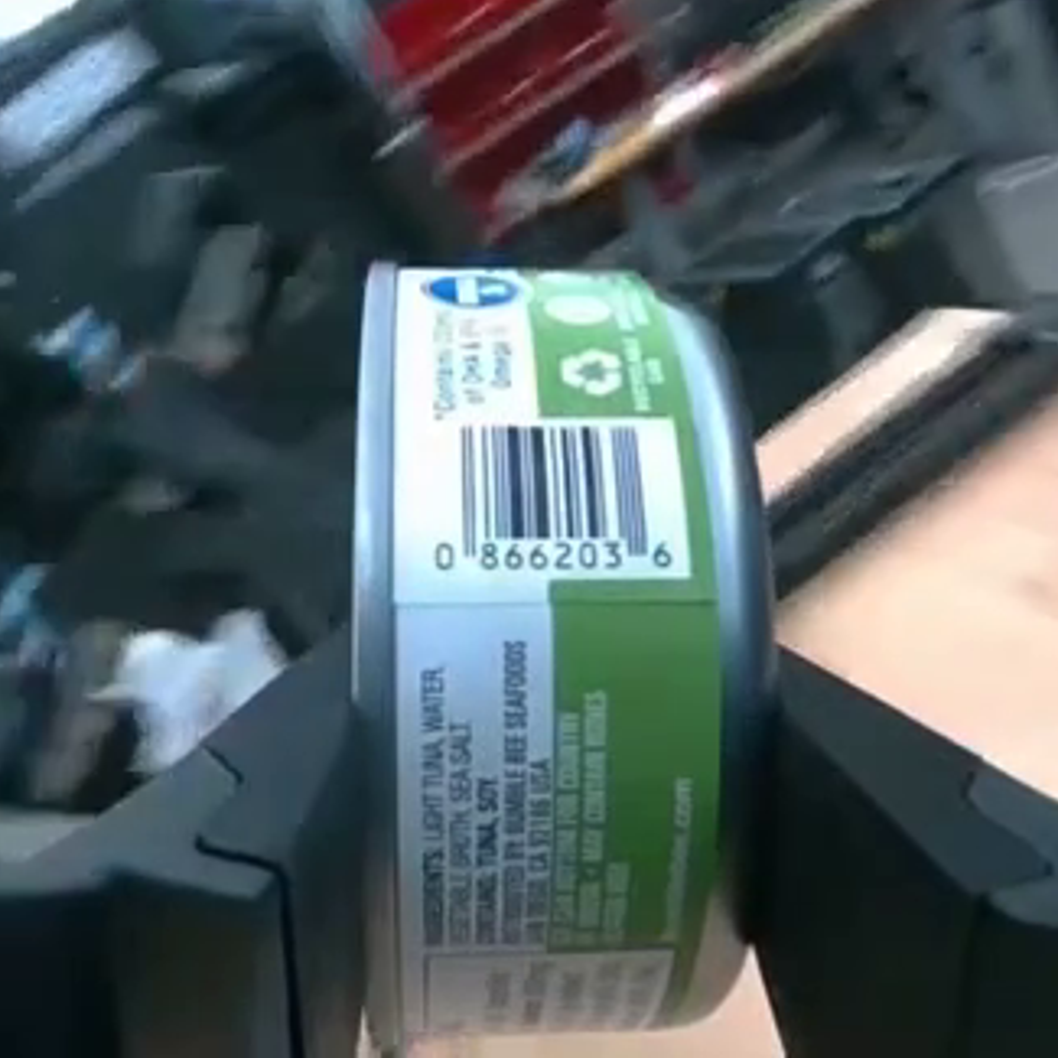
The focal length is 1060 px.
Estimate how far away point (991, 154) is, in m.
3.36
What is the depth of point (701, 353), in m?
0.10
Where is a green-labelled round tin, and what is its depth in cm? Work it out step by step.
Location: (555, 668)
Opposite edges: (353, 660), (763, 660)
Apparent size = 763 - 353 = 410 px
Real size ≈ 3.2 cm
Depth = focal length × real size / apparent size = 1060 × 3.2 / 410 = 8.3 cm
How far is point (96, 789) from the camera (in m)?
0.28
